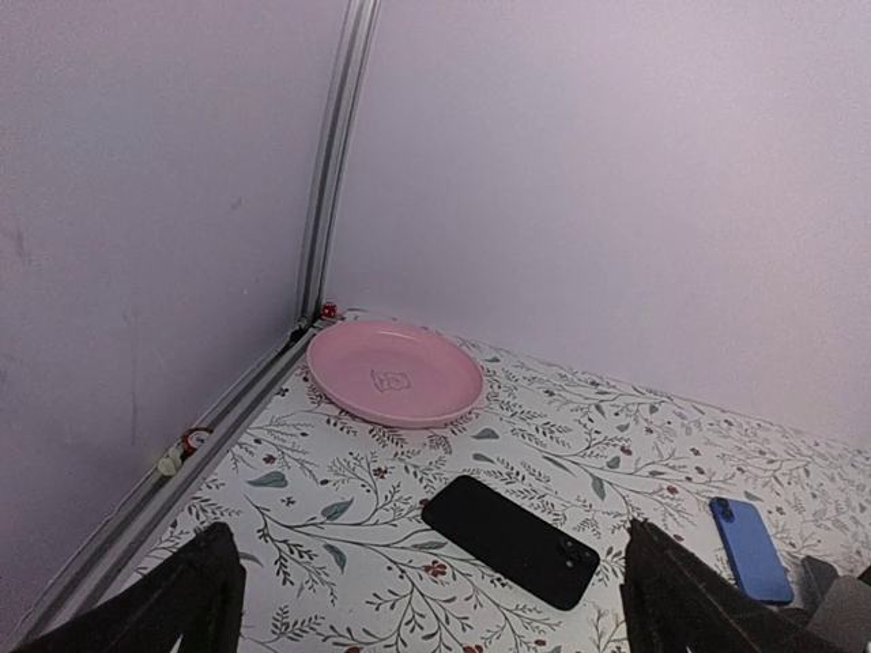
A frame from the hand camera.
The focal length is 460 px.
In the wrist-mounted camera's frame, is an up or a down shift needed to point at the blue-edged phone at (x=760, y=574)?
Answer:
Down
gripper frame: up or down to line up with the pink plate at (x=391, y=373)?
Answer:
Down
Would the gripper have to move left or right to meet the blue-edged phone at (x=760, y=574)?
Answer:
Right
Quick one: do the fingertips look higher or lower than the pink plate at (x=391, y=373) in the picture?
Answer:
Lower
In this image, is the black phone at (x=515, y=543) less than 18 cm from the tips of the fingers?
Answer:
No
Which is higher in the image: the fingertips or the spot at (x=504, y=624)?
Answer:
The fingertips
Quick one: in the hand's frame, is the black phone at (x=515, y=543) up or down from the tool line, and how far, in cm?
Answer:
Down by 22.2 cm
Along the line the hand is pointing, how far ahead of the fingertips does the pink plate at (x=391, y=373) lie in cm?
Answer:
38.8 cm
